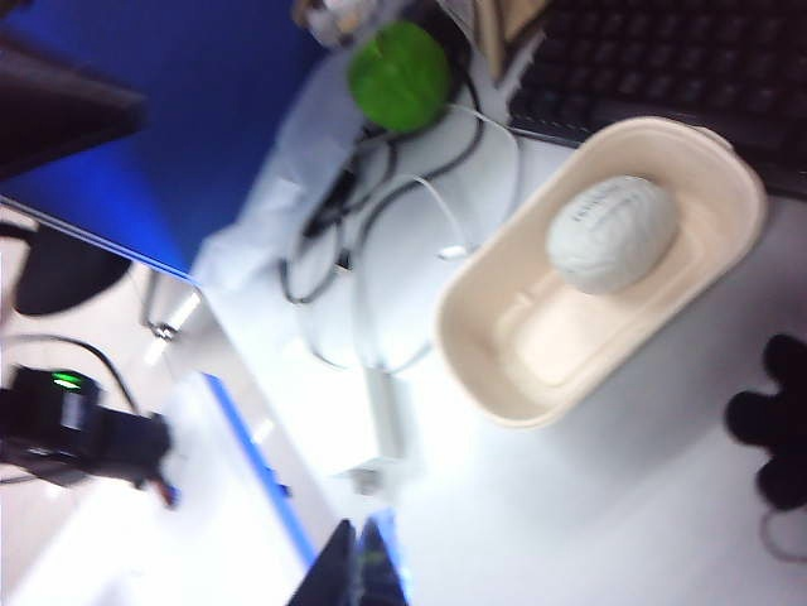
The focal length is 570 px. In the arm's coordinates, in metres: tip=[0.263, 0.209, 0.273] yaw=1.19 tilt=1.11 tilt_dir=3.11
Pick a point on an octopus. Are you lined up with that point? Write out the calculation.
Octopus: pixel (772, 429)
Where the gripper would land if lowered vertically: (683, 569)
Gap right in the picture ≈ 0.053 m
Gap up in the picture ≈ 0.049 m
Picture right, in the arm's axes = (cos(yaw), sin(yaw)) = (cos(1.19), sin(1.19)) = (0.372, 0.928)
Picture up, in the arm's axes = (-sin(yaw), cos(yaw)) = (-0.928, 0.372)
Move = gap right × picture right + gap up × picture up = 0.053 × (0.372, 0.928) + 0.049 × (-0.928, 0.372) = (-0.026, 0.067) m
New position = tip + move = (0.263, 0.209) + (-0.026, 0.067) = (0.237, 0.276) m
Distance to move = √((-0.026)² + 0.067²) = 0.072 m
Lined up (within 0.02 m)? 0.072 ≥ 0.02, so no
